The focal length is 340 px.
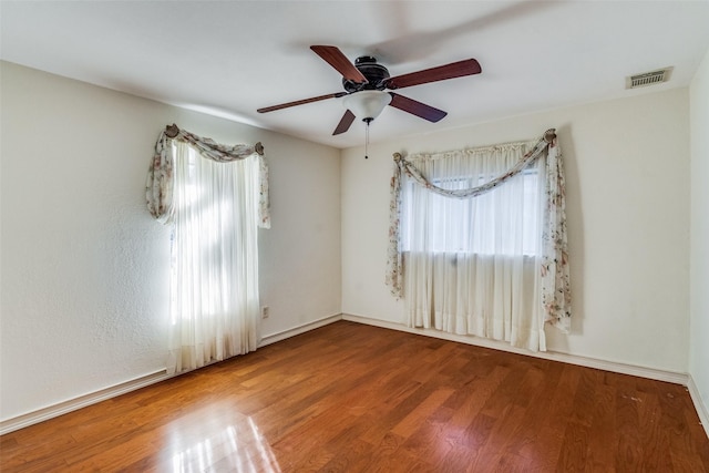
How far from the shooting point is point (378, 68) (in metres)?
2.13

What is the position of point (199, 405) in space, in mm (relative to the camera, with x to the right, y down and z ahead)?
(-1130, 1240, 2494)

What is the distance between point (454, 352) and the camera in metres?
3.50

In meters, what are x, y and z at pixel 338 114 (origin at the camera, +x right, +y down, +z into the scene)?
(-0.15, -1.17, 3.26)

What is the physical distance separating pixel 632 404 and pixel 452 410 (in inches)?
51.2

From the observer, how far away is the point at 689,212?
105 inches

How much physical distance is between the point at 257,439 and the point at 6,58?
2.83 m

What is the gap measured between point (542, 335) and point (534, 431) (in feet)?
4.35

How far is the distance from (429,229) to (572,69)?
2029 millimetres

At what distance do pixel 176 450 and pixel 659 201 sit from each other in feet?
12.9

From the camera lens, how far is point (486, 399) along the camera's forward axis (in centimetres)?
255

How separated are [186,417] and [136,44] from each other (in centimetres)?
239

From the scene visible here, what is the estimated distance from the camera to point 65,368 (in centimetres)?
241

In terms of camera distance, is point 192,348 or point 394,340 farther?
point 394,340

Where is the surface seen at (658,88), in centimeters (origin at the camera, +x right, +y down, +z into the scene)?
(240, -117, 269)

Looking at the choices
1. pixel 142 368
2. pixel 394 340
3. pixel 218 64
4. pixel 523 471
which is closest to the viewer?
pixel 523 471

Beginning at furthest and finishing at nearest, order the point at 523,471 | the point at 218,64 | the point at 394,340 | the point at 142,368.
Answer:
the point at 394,340 > the point at 142,368 > the point at 218,64 > the point at 523,471

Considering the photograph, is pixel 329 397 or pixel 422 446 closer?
pixel 422 446

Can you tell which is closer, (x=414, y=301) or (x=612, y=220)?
(x=612, y=220)

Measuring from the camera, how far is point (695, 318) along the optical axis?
2531 mm

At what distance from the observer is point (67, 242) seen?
241 cm

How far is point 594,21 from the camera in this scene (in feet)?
5.91

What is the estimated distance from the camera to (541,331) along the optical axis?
326cm
